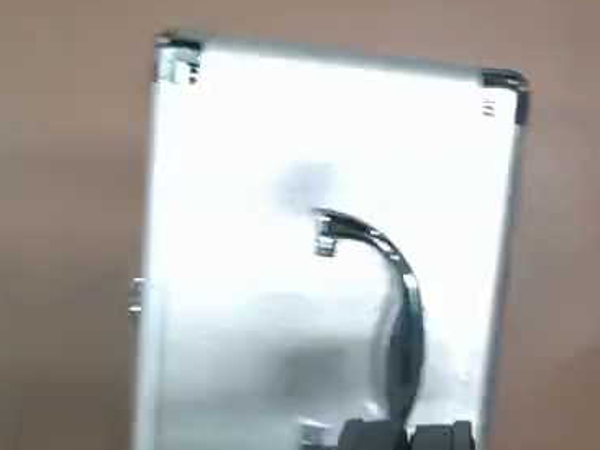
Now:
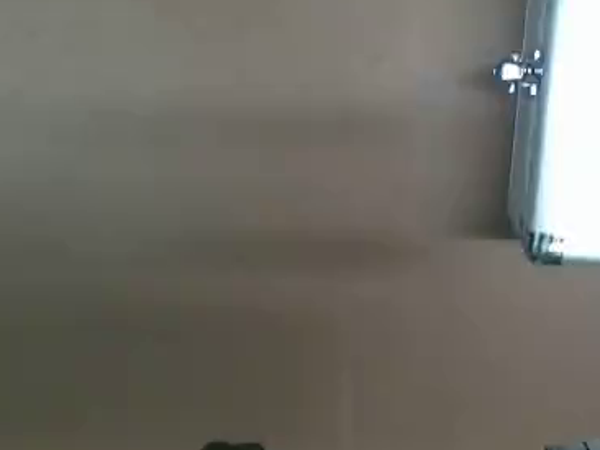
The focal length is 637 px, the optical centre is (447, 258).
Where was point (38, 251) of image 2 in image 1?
out of view
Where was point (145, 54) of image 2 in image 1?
out of view
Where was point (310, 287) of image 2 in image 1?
out of view
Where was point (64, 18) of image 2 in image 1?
out of view
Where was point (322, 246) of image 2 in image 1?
out of view
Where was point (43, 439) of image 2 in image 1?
out of view
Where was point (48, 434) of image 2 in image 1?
out of view
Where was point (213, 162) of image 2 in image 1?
out of view
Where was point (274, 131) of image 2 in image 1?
out of view
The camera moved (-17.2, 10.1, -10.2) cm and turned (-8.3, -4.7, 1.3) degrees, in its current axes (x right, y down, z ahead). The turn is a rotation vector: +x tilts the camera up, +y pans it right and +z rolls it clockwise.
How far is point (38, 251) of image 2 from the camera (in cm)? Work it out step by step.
Same point in image 1: out of view, so can't triangulate
Depth ~ 56.2 cm
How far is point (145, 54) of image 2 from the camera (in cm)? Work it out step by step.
Same point in image 1: out of view, so can't triangulate
Depth ~ 52.0 cm
